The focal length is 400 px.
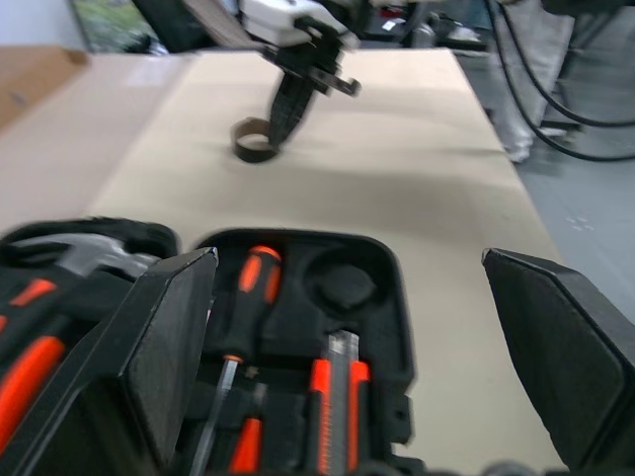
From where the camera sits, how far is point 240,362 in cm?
21.6

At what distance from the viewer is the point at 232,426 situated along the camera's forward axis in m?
0.187

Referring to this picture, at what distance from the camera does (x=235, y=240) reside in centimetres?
28.0

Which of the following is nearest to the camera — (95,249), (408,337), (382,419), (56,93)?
(382,419)

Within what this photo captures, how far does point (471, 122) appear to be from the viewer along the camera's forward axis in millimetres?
448

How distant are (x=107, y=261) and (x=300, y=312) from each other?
140mm

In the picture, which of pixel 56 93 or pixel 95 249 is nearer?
pixel 95 249

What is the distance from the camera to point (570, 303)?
6.9cm

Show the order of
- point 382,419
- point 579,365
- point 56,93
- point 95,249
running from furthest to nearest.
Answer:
1. point 56,93
2. point 95,249
3. point 382,419
4. point 579,365

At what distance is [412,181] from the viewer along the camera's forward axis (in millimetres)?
362

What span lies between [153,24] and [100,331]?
1182mm

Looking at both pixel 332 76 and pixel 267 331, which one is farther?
pixel 332 76

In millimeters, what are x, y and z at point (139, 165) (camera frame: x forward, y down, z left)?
(397, -72, 177)

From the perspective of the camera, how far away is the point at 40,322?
228mm

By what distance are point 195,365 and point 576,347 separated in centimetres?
7.4

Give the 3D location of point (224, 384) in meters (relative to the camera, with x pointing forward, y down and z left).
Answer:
(0.201, 0.074, 0.047)

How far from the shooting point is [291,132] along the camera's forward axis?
37.5cm

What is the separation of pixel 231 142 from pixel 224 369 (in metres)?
0.278

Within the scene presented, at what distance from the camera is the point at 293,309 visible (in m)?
0.234

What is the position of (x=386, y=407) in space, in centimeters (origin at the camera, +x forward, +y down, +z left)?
(18.6, 8.0, -3.2)

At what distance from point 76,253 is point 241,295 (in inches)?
4.98

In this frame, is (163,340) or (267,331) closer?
(163,340)

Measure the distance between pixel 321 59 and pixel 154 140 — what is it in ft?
0.704
